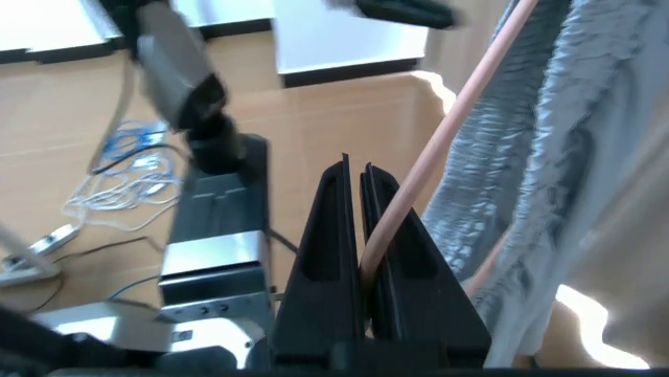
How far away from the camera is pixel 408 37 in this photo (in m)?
2.02

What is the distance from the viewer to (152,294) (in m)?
1.19

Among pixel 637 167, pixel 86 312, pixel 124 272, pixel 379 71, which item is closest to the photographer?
pixel 86 312

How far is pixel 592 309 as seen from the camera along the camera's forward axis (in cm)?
98.0

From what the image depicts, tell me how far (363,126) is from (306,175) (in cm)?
41.2

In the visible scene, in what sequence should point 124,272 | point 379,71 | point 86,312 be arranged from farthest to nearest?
point 379,71
point 124,272
point 86,312

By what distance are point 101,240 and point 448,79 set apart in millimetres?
1647

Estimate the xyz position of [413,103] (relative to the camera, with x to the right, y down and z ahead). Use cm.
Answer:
(42.6, -44.6, 178.4)

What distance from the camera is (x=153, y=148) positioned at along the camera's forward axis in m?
1.73

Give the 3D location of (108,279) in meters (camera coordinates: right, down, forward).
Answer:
(-0.829, 0.334, 1.260)

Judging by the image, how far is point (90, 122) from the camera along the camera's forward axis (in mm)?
1957

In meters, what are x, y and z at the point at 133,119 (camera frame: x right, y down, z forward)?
(-1.121, -0.389, 1.922)

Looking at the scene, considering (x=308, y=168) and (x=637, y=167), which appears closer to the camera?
(x=637, y=167)

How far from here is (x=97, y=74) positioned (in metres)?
2.35

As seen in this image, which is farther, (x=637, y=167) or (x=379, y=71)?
(x=379, y=71)

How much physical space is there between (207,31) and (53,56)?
1175 mm

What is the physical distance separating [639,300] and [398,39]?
1.71 metres

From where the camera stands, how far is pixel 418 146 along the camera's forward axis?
1.58m

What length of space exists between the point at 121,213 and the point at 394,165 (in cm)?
120.3

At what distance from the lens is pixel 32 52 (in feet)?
8.33

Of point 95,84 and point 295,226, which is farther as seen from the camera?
point 95,84

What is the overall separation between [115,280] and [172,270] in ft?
3.33

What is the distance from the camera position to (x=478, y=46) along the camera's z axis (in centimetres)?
120.3
